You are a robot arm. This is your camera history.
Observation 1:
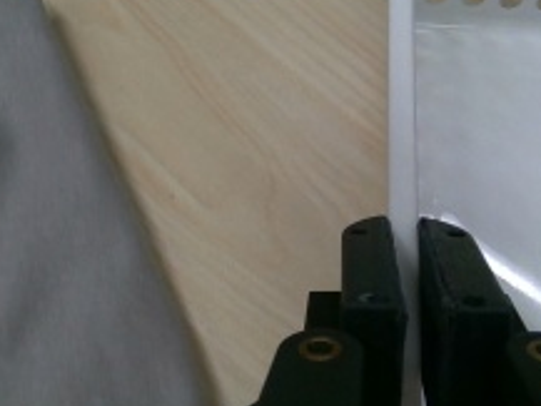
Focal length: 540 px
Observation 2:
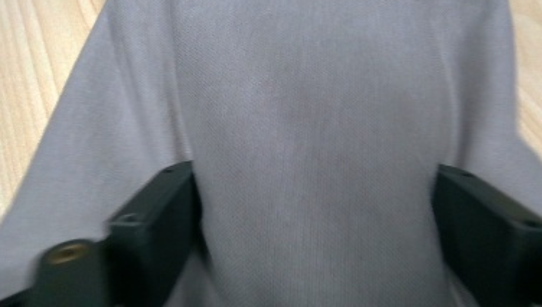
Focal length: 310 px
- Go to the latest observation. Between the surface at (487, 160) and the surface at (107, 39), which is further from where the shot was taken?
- The surface at (107, 39)
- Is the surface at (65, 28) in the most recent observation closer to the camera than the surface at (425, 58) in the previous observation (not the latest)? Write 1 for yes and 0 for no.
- 1
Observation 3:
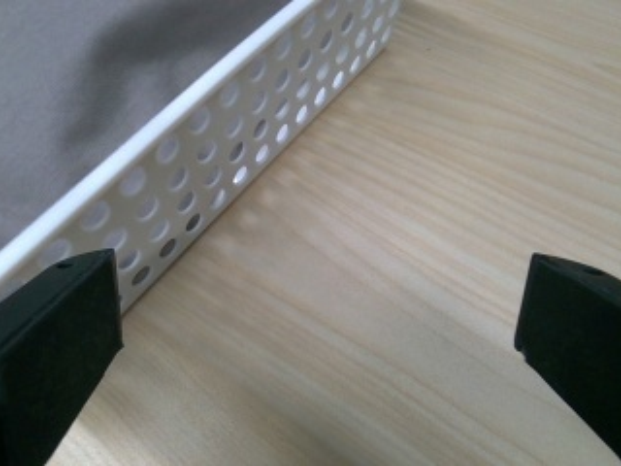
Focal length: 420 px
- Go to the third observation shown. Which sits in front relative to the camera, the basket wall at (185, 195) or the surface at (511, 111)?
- The basket wall at (185, 195)
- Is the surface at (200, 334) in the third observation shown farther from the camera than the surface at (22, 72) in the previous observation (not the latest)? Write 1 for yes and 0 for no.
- 1
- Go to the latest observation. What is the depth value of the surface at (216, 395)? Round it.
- 6 inches
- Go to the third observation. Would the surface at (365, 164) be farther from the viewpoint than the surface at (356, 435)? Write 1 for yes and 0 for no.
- 1
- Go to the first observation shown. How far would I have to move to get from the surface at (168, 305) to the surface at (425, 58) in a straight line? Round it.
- 5 inches
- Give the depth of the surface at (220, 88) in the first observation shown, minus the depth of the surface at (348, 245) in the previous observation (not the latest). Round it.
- 5 inches
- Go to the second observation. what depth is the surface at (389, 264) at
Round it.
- 3 inches
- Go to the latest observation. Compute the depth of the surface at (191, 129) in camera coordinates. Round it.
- 5 inches
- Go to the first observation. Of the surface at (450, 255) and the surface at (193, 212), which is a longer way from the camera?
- The surface at (193, 212)
